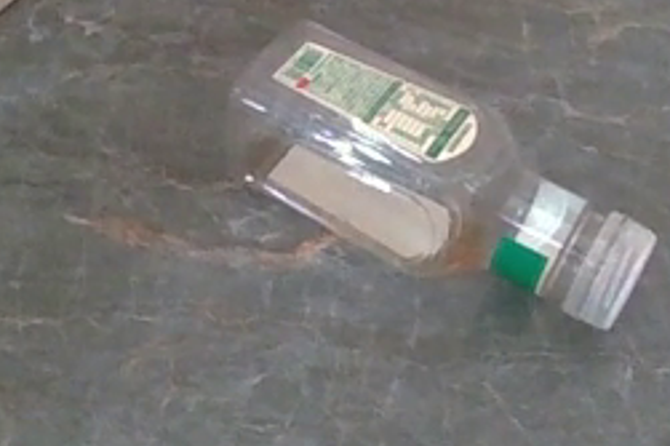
Check whether the width of the bottle is under 5.2 cm. Return a boolean. -> False
distance from the label at [404, 116] to the bottle at [359, 142]? No need to be exact. -> About 2 cm apart.
Could you tell me how long the bottle is in the real world? No need to be exact. -> Looks like 16 cm.
